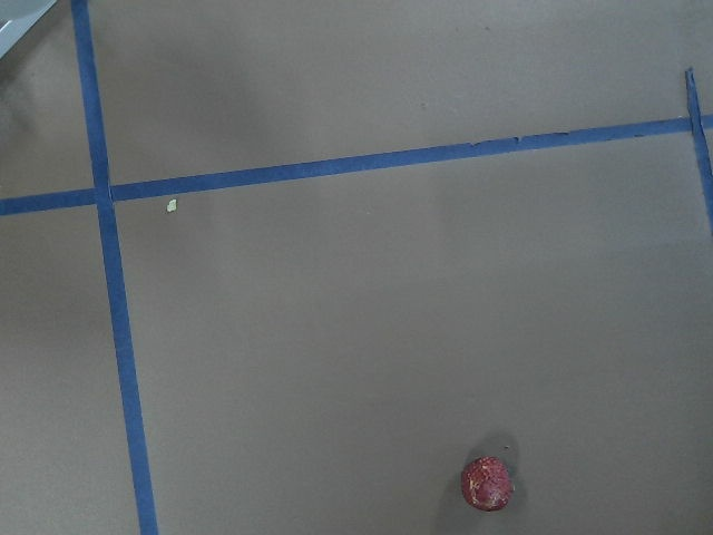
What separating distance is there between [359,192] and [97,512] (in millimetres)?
245

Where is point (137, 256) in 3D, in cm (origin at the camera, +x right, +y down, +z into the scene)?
(-13.2, -0.8, 31.1)

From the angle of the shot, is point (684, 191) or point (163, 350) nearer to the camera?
point (163, 350)

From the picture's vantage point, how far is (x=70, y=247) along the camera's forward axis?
1.005 feet

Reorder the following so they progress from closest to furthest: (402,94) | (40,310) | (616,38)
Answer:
(40,310)
(402,94)
(616,38)

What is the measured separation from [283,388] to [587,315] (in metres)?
0.204

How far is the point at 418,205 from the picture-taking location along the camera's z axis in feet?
1.096

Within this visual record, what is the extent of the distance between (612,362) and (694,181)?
14.1cm

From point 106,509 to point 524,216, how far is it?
1.026ft

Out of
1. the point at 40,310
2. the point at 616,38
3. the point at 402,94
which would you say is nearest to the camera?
the point at 40,310

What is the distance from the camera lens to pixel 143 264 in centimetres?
31.1

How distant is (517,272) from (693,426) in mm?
161

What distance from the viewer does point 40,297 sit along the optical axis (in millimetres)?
303

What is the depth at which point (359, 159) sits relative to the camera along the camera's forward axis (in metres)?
0.331

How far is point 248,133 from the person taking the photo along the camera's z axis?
0.324m

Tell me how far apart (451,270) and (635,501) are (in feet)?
0.640

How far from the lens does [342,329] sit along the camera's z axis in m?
0.323

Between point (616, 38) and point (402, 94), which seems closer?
point (402, 94)

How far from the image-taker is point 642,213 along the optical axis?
0.353 meters

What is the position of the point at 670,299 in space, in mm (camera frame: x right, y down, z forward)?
(213, 20, 352)

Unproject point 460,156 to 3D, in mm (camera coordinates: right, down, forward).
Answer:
(68, -75, 340)

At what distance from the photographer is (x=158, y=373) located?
308mm
